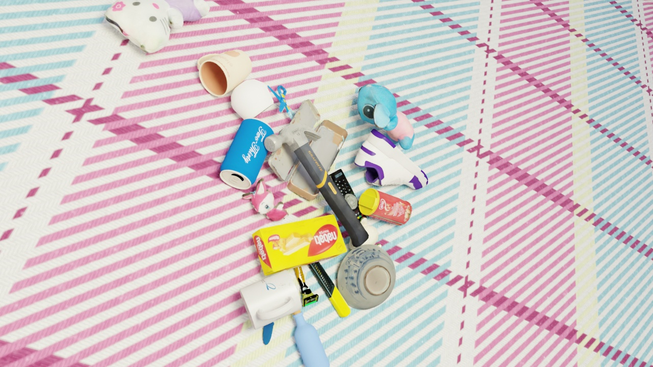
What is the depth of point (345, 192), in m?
1.13
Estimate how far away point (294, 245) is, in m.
0.98
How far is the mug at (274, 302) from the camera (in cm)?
89.7
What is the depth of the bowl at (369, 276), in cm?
105.1
